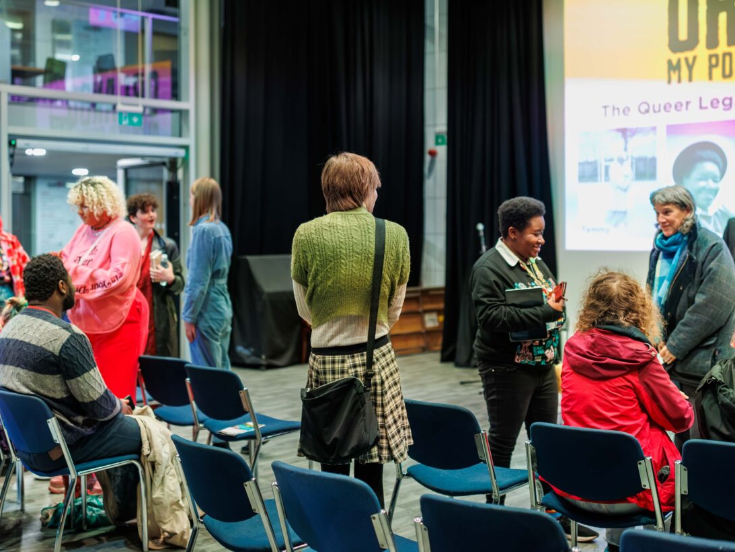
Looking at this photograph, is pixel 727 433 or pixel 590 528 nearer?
pixel 727 433

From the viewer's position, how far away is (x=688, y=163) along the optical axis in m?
6.32

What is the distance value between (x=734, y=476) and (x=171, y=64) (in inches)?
268

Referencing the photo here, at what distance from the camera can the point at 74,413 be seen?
3.21 m

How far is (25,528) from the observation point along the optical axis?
3673mm

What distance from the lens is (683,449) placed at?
2552 millimetres

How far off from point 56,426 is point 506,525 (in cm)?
179

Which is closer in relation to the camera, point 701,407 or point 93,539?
point 701,407

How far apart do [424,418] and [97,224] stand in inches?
77.7

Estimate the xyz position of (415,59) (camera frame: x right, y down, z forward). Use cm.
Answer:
(50, -227, 910)

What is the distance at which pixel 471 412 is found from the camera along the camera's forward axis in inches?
118

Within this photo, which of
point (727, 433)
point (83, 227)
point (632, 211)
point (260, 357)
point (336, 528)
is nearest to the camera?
point (336, 528)

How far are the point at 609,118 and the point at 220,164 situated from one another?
3.61 m

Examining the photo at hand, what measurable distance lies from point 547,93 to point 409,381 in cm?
282

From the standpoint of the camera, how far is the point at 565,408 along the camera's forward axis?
9.41 feet

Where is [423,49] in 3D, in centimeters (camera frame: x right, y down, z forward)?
(60, -239, 915)

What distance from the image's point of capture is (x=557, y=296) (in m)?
3.19

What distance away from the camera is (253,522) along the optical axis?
278 centimetres

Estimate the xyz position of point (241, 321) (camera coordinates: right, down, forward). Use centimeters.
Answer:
(-118, 42, 811)

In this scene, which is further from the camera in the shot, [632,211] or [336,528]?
[632,211]

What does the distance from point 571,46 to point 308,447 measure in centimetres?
534

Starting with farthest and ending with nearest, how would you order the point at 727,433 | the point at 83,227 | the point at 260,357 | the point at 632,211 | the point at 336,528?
the point at 260,357
the point at 632,211
the point at 83,227
the point at 727,433
the point at 336,528

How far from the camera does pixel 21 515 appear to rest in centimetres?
383
